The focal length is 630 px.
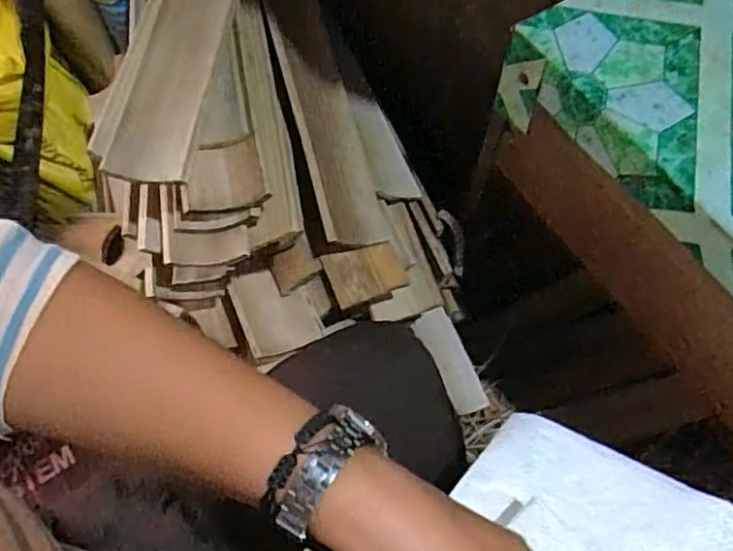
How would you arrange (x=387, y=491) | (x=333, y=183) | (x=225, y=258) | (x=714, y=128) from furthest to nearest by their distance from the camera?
1. (x=333, y=183)
2. (x=225, y=258)
3. (x=714, y=128)
4. (x=387, y=491)

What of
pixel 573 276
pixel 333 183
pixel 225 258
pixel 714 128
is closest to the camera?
pixel 714 128

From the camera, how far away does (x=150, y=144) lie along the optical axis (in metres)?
0.487

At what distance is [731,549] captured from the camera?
42.4 cm

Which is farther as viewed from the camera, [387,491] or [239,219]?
[239,219]

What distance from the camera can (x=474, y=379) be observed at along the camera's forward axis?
699 millimetres

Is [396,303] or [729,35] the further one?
[396,303]

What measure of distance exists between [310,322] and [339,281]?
57 millimetres

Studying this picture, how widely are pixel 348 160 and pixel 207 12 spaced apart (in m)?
0.186

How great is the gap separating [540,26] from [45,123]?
0.711 m

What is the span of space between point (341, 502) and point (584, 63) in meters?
0.347

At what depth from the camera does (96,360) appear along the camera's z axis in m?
0.273

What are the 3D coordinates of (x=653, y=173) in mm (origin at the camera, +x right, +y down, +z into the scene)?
(189, -67, 412)

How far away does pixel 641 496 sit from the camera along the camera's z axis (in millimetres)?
453

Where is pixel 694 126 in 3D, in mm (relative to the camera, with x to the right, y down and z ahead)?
(218, -99, 416)

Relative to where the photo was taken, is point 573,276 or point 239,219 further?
point 573,276

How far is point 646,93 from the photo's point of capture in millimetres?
428

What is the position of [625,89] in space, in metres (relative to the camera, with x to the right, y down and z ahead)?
(0.177, -0.126, 0.426)

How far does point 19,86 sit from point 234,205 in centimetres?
48.8

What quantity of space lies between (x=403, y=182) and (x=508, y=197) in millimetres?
138

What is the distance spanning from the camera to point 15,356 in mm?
269

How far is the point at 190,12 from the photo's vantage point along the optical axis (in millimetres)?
518

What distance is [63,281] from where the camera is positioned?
11.15 inches
